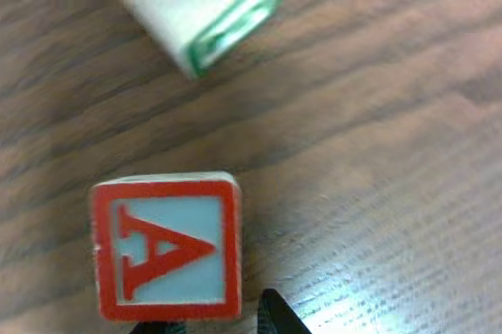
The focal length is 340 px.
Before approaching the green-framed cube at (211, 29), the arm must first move 0.1 centimetres left and 7.1 centimetres up.
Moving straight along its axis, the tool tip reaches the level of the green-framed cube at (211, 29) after 0.6 centimetres.
